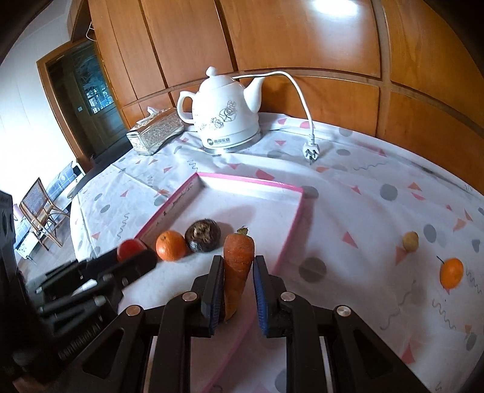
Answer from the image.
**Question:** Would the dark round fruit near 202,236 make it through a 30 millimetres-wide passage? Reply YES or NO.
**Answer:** NO.

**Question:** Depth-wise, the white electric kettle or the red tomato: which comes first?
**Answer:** red tomato

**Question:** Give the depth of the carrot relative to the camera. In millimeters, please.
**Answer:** 116

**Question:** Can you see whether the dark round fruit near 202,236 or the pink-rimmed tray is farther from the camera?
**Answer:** pink-rimmed tray

